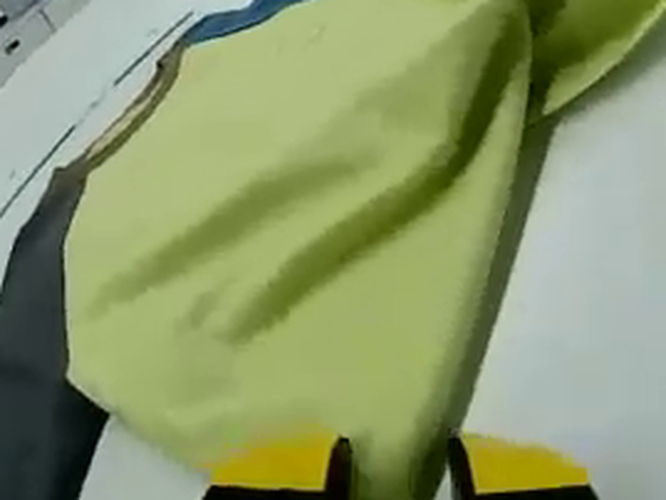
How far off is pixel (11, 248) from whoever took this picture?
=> 11.9 inches
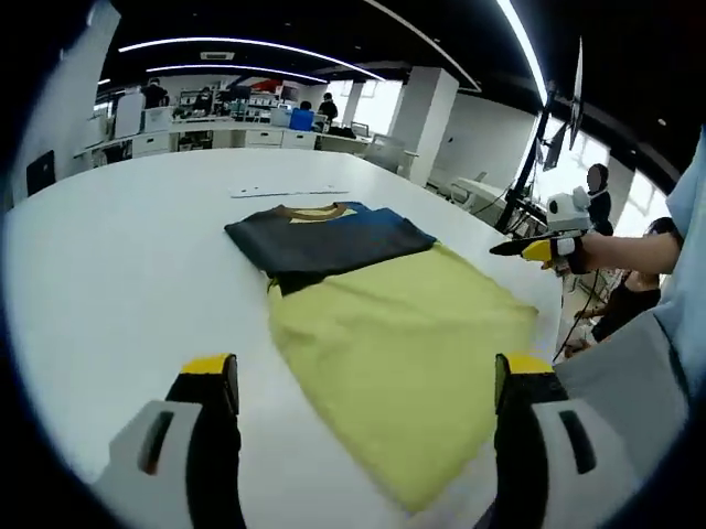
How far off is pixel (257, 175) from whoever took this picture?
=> 21.3 inches
